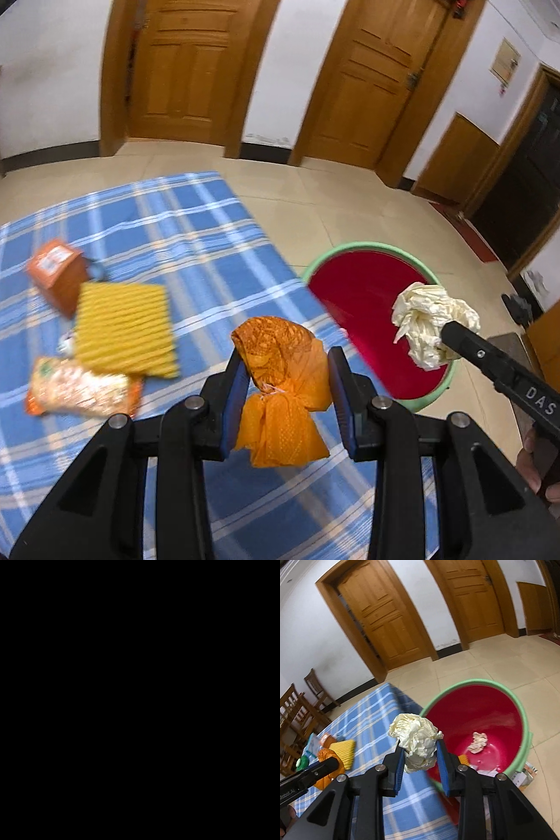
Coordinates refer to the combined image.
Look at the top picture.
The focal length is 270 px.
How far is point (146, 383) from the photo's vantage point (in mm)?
171

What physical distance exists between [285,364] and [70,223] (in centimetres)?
31.9

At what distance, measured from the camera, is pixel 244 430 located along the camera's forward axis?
0.090 m

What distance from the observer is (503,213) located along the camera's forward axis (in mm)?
1840

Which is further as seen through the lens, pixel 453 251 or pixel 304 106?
pixel 453 251

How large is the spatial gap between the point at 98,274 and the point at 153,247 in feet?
0.233

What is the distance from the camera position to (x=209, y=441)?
2.52 inches

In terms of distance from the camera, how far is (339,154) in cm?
198.8

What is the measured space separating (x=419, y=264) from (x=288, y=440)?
35.6cm

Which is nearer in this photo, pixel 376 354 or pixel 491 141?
pixel 376 354

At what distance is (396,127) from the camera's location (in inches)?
72.34

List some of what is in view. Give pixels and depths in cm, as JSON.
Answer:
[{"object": "blue plaid table", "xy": [192, 242], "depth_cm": 27.6}, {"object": "tiled floor", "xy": [338, 194], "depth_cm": 164.7}, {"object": "orange bag", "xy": [280, 388], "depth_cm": 10.3}]

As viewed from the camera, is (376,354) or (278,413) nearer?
(278,413)

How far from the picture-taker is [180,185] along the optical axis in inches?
13.48

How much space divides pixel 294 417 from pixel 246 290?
167mm

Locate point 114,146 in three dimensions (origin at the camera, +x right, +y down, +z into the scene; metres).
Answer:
(-1.145, -0.920, 1.386)

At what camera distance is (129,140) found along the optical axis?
1.569m

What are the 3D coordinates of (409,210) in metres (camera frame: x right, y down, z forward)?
(1.000, -0.542, 1.830)
